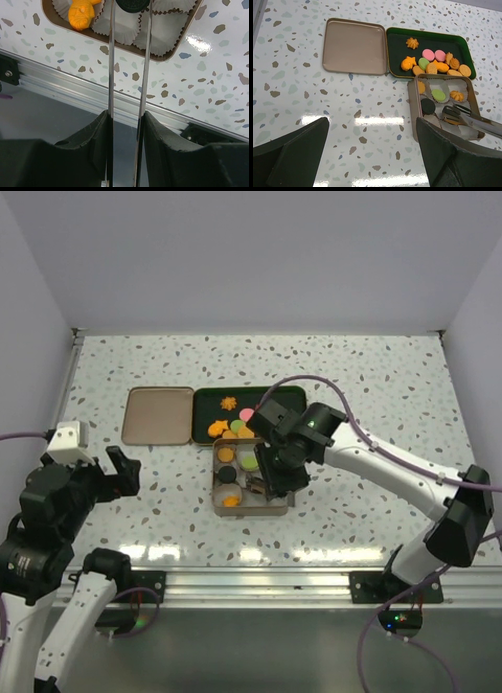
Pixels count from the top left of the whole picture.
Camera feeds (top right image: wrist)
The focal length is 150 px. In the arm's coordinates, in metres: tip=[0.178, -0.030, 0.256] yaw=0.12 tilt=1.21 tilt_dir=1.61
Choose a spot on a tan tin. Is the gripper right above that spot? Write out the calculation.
Tan tin: pixel (411, 101)
Spot straight below the gripper: (354, 138)
Gap right in the image ~ 0.153 m
Gap up in the image ~ 0.103 m
Image right, in the arm's axes = (cos(yaw), sin(yaw)) = (cos(0.12), sin(0.12)) = (0.993, 0.120)
Image up, in the arm's axes = (-sin(yaw), cos(yaw)) = (-0.120, 0.993)
Move = gap right * image right + gap up * image up = 0.153 * (0.993, 0.120) + 0.103 * (-0.120, 0.993) = (0.140, 0.121) m
Goal = tip + move = (0.178, -0.030) + (0.140, 0.121) = (0.318, 0.091) m
Distance to move = sqrt(0.140**2 + 0.121**2) = 0.185 m
Lined up (within 0.02 m)? 0.185 >= 0.02, so no
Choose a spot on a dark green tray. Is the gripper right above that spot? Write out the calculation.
Dark green tray: pixel (399, 41)
Spot straight below the gripper: (354, 138)
Gap right in the image ~ 0.133 m
Gap up in the image ~ 0.318 m
Image right, in the arm's axes = (cos(yaw), sin(yaw)) = (cos(0.12), sin(0.12)) = (0.993, 0.120)
Image up, in the arm's axes = (-sin(yaw), cos(yaw)) = (-0.120, 0.993)
Move = gap right * image right + gap up * image up = 0.133 * (0.993, 0.120) + 0.318 * (-0.120, 0.993) = (0.094, 0.332) m
Goal = tip + move = (0.178, -0.030) + (0.094, 0.332) = (0.272, 0.302) m
Distance to move = sqrt(0.094**2 + 0.332**2) = 0.345 m
Lined up (within 0.02 m)? 0.345 >= 0.02, so no
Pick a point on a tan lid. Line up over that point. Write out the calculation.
Tan lid: pixel (354, 46)
Spot straight below the gripper: (354, 138)
Gap right in the image ~ -0.016 m
Gap up in the image ~ 0.270 m
Image right, in the arm's axes = (cos(yaw), sin(yaw)) = (cos(0.12), sin(0.12)) = (0.993, 0.120)
Image up, in the arm's axes = (-sin(yaw), cos(yaw)) = (-0.120, 0.993)
Move = gap right * image right + gap up * image up = -0.016 * (0.993, 0.120) + 0.270 * (-0.120, 0.993) = (-0.048, 0.266) m
Goal = tip + move = (0.178, -0.030) + (-0.048, 0.266) = (0.130, 0.236) m
Distance to move = sqrt((-0.048)**2 + 0.266**2) = 0.270 m
Lined up before moving (within 0.02 m)? 0.270 >= 0.02, so no
